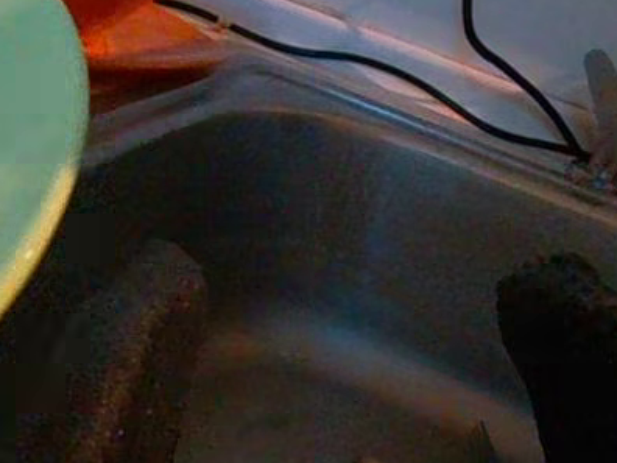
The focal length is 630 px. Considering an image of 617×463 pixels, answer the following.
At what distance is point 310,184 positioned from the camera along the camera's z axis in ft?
1.315

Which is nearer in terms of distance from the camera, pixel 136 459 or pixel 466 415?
pixel 136 459

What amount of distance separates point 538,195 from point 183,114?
23.1 centimetres

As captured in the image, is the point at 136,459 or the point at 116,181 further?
the point at 116,181

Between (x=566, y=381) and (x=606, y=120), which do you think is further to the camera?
(x=606, y=120)

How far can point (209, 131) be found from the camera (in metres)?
0.331

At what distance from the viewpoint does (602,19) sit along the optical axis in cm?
42.5

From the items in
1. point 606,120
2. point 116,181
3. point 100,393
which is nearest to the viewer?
point 100,393

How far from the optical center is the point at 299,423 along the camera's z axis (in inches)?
15.36

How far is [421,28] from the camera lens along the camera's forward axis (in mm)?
469

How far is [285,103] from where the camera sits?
38.5 centimetres

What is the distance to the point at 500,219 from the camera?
40.4cm

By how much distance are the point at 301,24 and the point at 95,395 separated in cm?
45.4

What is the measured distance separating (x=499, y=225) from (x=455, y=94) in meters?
0.116

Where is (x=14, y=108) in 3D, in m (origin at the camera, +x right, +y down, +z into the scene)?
(-0.053, -0.022, 0.111)

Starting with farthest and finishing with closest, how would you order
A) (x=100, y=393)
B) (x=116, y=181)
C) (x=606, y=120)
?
1. (x=606, y=120)
2. (x=116, y=181)
3. (x=100, y=393)

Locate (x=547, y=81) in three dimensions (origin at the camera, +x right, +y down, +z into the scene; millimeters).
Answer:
(176, -110, 453)

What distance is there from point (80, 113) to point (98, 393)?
0.207 feet

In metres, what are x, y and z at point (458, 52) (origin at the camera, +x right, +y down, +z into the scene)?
(0.114, -0.136, 0.468)

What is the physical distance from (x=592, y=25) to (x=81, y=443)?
18.12 inches

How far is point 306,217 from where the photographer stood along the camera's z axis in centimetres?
40.9

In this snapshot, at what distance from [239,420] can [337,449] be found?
0.210 ft

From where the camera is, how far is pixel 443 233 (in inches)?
16.25
